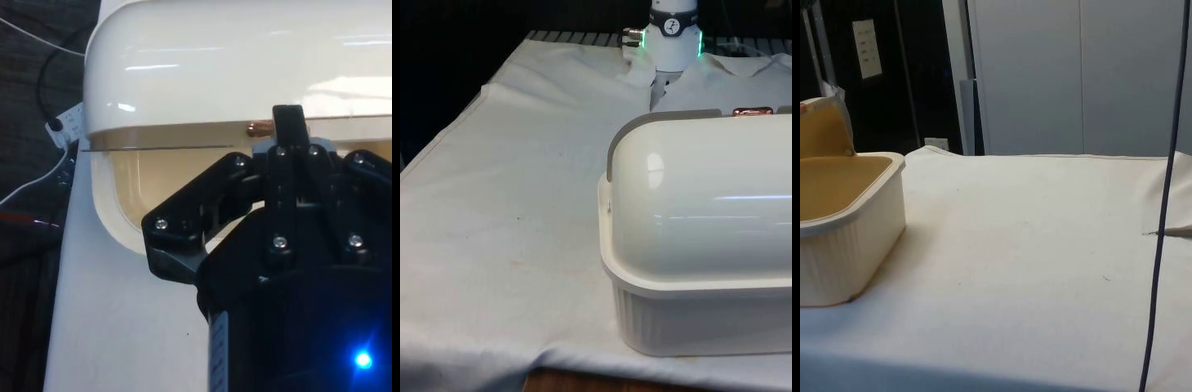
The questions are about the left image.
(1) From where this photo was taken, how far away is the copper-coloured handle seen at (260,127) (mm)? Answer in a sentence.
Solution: The copper-coloured handle seen at (260,127) has a depth from the camera of 372mm.
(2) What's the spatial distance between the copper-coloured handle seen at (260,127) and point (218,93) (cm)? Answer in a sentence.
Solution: A string stretched from the copper-coloured handle seen at (260,127) to point (218,93) would measure 4.3cm.
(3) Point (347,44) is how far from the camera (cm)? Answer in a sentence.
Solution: Point (347,44) is at a depth of 38.7cm.
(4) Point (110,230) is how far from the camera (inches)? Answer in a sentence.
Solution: In camera coordinates, point (110,230) has a depth of 20.1in.
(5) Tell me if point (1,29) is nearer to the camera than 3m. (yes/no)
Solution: Yes.
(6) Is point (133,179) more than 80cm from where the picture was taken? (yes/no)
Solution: No.
